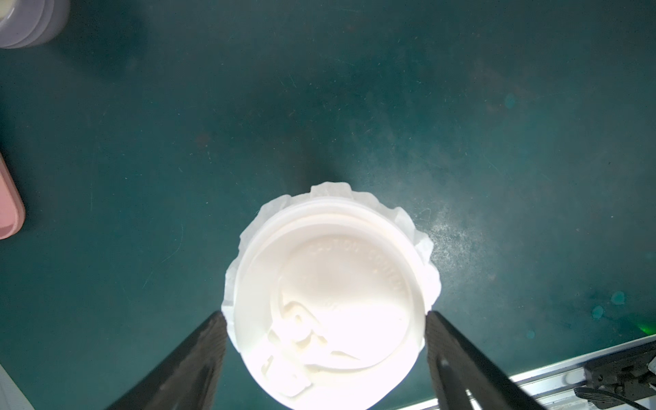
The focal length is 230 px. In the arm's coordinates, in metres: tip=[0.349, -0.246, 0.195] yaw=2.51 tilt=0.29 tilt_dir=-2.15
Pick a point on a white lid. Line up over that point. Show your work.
White lid: pixel (333, 286)
Where the gripper would land: (325, 324)
Error right in the picture ≈ 0.004 m
Error up in the picture ≈ 0.017 m
Picture right, in the arm's axes = (cos(yaw), sin(yaw)) = (cos(2.51), sin(2.51)) = (-0.807, 0.590)
Picture up, in the arm's axes = (-sin(yaw), cos(yaw)) = (-0.590, -0.807)
Move = error right × picture right + error up × picture up = 0.004 × (-0.807, 0.590) + 0.017 × (-0.590, -0.807) = (-0.013, -0.011) m
Target = tip + move = (0.349, -0.246) + (-0.013, -0.011) = (0.336, -0.257) m
Distance to move = √((-0.013)² + (-0.011)²) = 0.017 m
Lined up before moving (within 0.02 m)? 0.017 < 0.02, so yes
